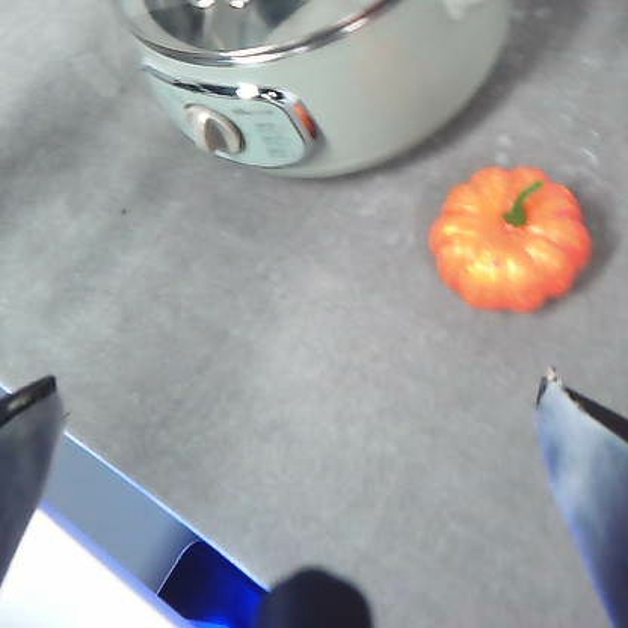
The distance from the fingertips to the orange pumpkin is 0.26 metres.
I can touch the pot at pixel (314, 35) with my fingertips by moving 0.01 metres right, 0.06 metres up and 0.25 metres forward.
